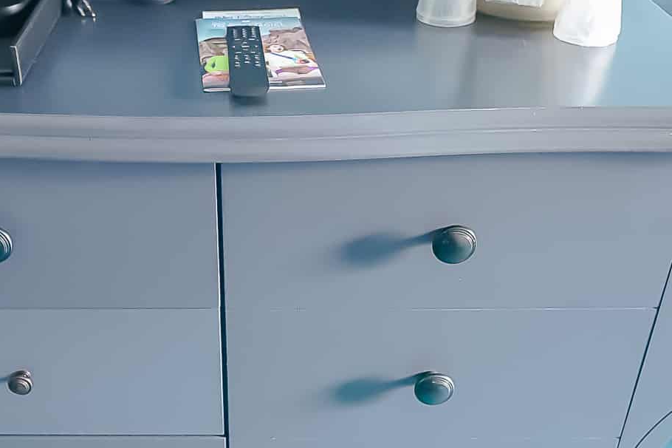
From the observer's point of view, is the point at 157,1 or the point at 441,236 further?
the point at 157,1

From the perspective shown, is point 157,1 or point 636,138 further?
point 157,1

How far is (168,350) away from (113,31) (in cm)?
42

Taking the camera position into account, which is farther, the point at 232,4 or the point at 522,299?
the point at 232,4

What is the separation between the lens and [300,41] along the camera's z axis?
102 centimetres

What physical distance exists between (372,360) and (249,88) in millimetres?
347

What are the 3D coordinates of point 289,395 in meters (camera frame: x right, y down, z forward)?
(-0.06, 0.21, 1.00)

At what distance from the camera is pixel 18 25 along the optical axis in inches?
38.5

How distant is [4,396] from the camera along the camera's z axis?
96 centimetres

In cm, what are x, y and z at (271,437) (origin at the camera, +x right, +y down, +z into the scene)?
(-8, 27, 103)

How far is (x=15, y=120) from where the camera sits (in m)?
0.79

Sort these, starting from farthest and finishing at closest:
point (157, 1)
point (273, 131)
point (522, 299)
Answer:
point (157, 1)
point (522, 299)
point (273, 131)

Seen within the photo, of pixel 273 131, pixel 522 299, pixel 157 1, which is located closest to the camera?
pixel 273 131

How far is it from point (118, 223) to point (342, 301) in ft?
0.86

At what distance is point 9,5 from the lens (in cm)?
98

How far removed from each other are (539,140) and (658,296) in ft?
0.86

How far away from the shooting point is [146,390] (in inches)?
38.3

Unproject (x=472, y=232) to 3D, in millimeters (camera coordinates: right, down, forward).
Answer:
(140, 10, 903)

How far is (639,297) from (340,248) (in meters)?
0.34

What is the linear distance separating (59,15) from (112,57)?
19 centimetres

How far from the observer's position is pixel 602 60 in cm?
99

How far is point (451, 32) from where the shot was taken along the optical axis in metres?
1.08

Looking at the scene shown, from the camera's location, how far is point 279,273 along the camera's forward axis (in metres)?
0.91
